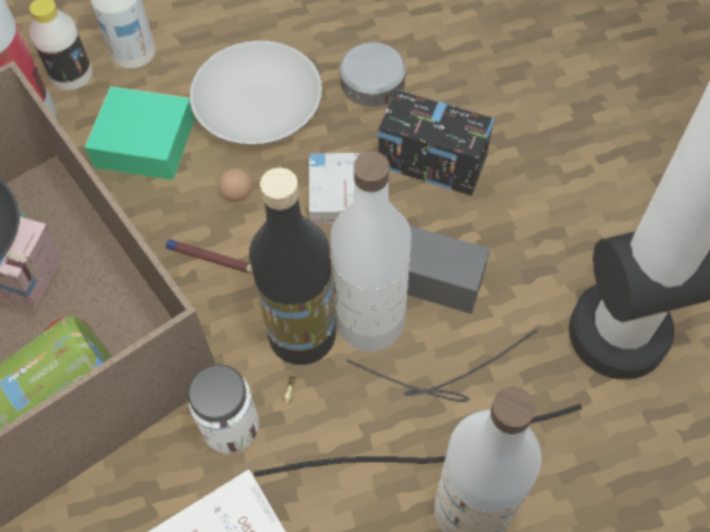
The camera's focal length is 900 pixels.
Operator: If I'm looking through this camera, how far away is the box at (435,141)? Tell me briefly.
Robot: Estimated at 1030 mm.
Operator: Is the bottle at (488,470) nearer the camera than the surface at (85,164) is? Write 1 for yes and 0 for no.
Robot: 1
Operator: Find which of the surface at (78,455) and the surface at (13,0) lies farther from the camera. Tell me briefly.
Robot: Probably the surface at (13,0).
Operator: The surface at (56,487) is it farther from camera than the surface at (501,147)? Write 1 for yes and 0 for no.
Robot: 0
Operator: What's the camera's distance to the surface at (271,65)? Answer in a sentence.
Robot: That's 1171 mm.
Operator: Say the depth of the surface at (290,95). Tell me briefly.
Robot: Roughly 1161 mm.
